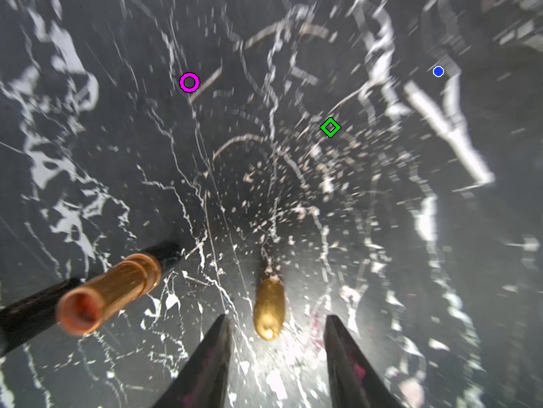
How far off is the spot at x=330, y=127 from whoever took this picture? ~5.6 inches
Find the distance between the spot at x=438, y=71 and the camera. ~5.4 inches
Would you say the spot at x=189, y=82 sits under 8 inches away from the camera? yep
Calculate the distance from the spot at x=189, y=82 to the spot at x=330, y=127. ~3.6 inches
